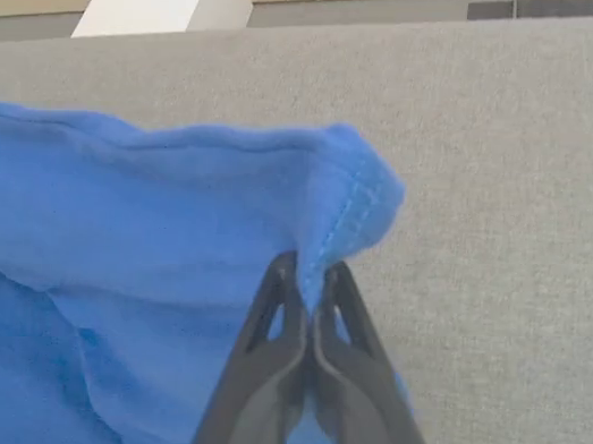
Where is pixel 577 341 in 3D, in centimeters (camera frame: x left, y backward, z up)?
(-14.6, -29.2, -6.2)

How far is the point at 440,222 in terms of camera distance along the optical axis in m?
0.34

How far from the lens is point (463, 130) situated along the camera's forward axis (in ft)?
1.24

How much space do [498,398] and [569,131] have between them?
17.7cm

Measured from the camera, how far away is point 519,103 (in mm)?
378

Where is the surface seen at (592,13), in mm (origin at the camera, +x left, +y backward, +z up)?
(-445, -837, 313)

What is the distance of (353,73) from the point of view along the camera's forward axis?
43.5cm

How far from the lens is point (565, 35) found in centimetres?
41.0

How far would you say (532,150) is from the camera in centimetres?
35.6

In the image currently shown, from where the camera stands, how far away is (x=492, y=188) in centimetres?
34.8

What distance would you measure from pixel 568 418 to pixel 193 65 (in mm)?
383

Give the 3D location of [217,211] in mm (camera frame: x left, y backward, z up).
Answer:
(19, -136, 2)

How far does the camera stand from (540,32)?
42.0 centimetres

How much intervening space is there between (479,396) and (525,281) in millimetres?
70

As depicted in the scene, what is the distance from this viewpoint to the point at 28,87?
0.52 metres

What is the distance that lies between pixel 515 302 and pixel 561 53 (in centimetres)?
19.8
